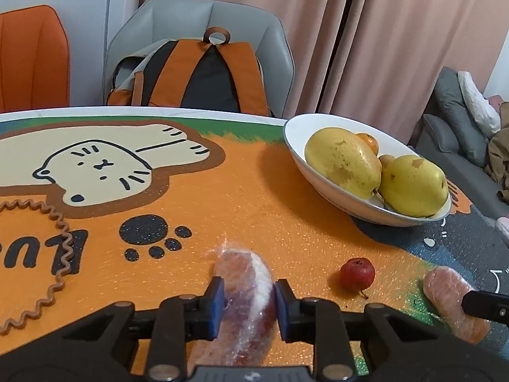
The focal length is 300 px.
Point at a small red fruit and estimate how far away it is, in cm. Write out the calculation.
Pixel: (358, 273)
Edge pixels: (357, 257), (357, 293)
Span in pixels = 293 - 257 = 36 px
True span ≈ 2.5 cm
Depth = focal length × true span / span in pixels = 300 × 2.5 / 36 = 20.8 cm
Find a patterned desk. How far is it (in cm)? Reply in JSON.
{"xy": [262, 205], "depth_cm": 25.9}
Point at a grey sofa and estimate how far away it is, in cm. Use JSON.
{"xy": [453, 141], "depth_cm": 156.8}
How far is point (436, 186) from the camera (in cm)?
23.7
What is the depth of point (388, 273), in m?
0.225
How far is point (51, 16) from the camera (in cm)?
56.5
